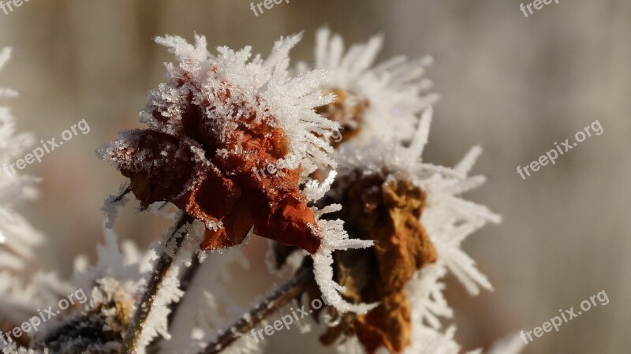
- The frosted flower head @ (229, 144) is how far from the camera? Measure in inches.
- 5.7 inches
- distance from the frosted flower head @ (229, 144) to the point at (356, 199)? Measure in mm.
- 42 millimeters
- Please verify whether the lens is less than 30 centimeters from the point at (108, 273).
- yep
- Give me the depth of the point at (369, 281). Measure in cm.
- 18.2 centimeters
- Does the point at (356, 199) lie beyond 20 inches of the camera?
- nope
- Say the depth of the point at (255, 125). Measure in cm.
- 14.5 centimeters
